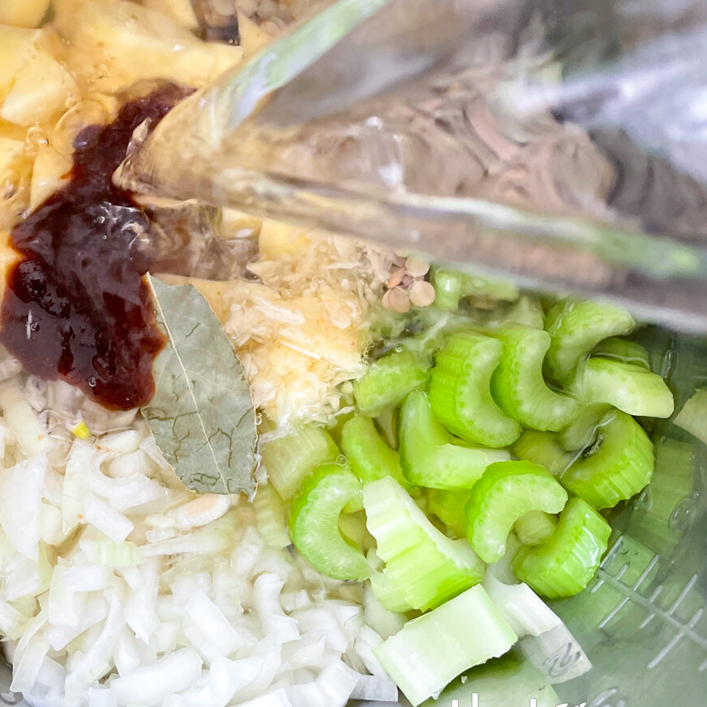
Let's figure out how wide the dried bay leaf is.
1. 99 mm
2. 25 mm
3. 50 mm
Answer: 2
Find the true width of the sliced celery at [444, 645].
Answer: 15 mm
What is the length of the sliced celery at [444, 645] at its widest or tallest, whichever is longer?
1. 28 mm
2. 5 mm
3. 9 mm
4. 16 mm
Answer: 1
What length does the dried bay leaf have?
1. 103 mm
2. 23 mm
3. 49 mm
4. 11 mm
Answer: 3
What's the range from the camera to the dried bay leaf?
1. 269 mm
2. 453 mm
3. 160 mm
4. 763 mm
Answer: 1
